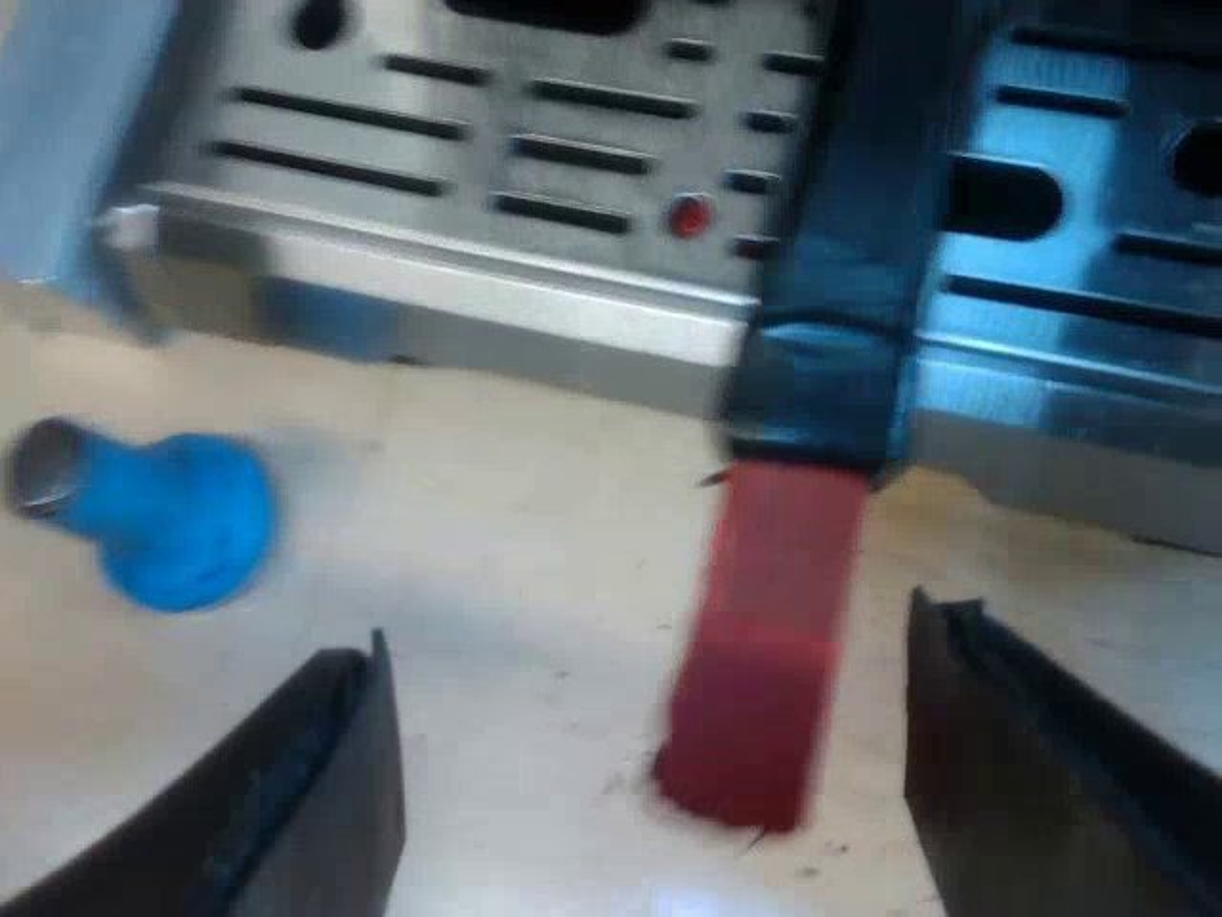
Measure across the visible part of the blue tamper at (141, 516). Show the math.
Actual span ≈ 4.2 cm
Opposite edges: (133, 600), (149, 442)
Apparent span = √((149 − 133)² + (600 − 442)²) = 159 px
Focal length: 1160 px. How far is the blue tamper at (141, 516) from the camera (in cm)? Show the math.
Distance from the camera = focal length × actual span ÷ apparent span = 1160 × 4.2 ÷ 159 = 30.6 cm
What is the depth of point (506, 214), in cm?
28.8
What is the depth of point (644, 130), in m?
0.287
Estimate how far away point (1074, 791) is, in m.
0.086
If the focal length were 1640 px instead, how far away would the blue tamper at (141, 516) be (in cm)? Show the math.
Distance from the camera = focal length × actual span ÷ apparent span = 1640 × 4.2 ÷ 159 = 43.3 cm
